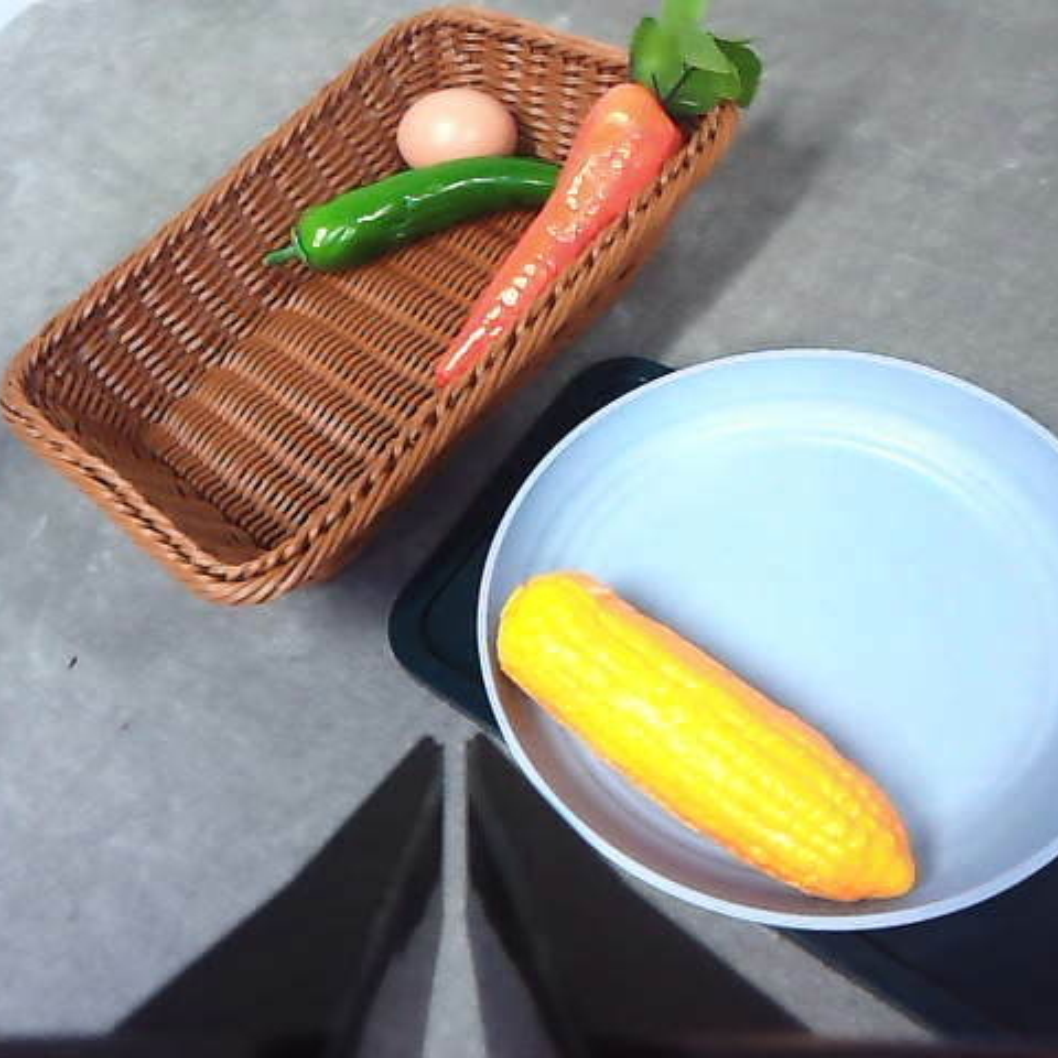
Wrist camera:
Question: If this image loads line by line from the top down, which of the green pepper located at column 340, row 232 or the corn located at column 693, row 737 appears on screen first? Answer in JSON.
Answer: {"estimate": "the green pepper"}

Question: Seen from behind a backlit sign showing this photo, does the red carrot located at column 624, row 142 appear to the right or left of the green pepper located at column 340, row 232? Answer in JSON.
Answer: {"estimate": "left"}

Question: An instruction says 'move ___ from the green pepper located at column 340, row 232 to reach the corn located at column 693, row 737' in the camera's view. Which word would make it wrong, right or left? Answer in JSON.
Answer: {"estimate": "left"}

